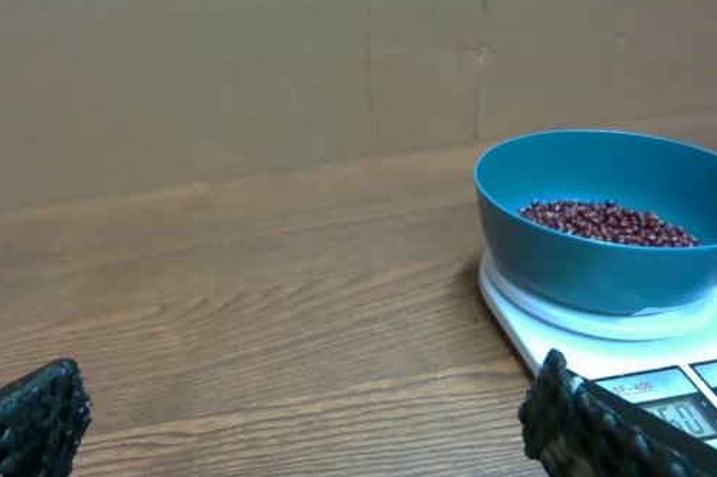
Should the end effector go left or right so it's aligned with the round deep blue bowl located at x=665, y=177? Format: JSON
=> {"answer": "right"}
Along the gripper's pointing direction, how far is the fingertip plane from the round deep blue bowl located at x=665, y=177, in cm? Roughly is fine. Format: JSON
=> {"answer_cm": 25}
